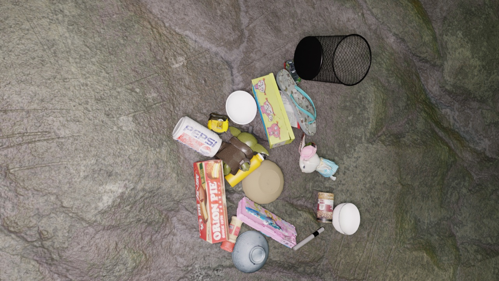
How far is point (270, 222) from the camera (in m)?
1.139
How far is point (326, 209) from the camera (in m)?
1.254
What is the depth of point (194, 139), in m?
1.044
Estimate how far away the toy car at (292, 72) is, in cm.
127.3
